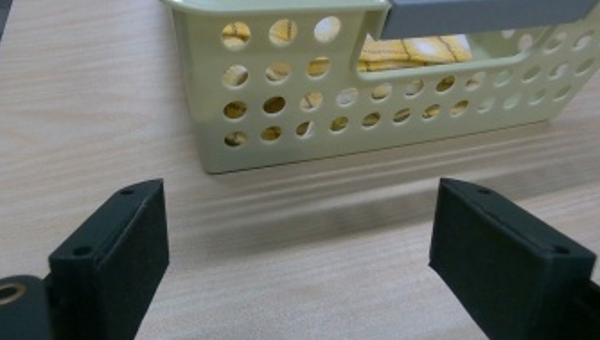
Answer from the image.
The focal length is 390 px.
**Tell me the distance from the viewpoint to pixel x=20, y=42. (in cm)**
22.3 cm

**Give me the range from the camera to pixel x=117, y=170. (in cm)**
16.7 cm

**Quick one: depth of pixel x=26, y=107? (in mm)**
187 mm

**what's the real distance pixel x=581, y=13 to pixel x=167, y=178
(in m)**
0.167 m

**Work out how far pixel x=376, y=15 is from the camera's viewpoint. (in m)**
0.120 m

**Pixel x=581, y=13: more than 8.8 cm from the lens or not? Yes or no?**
yes

